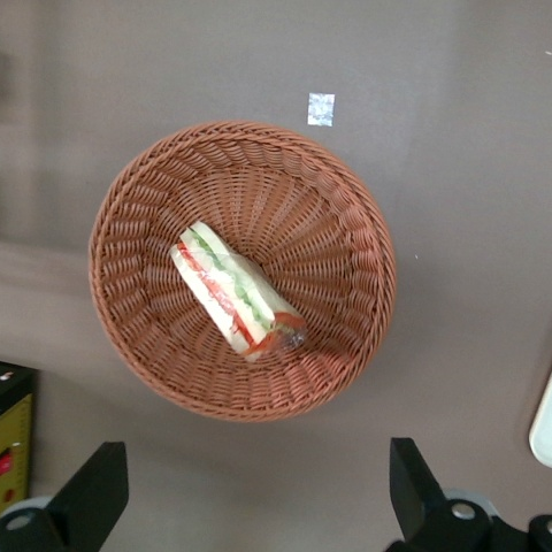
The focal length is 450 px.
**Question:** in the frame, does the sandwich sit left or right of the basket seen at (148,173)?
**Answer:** right

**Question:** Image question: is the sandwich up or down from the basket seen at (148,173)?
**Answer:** down

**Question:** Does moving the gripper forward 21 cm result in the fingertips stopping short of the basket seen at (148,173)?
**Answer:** yep

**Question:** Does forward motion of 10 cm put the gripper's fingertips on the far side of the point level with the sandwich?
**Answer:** nope

